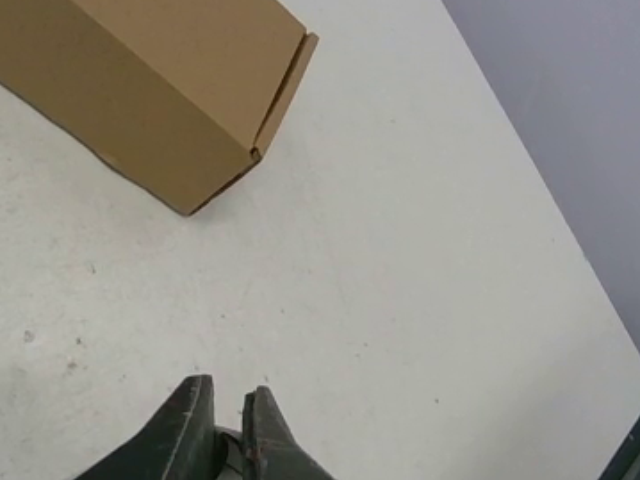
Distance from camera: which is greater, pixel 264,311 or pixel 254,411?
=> Pixel 264,311
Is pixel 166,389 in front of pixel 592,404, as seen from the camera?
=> Yes
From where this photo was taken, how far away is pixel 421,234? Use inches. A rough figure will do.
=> 16 inches
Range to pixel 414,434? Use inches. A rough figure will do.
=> 13 inches
